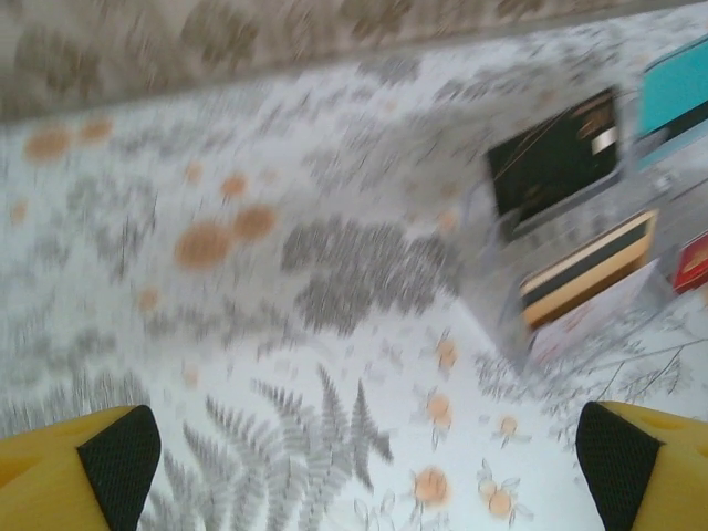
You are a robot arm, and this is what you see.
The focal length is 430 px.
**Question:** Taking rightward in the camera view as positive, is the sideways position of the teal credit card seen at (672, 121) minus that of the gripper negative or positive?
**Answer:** positive

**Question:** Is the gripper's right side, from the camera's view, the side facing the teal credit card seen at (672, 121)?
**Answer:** yes

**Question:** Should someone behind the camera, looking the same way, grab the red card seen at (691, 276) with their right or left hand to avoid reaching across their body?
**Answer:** right

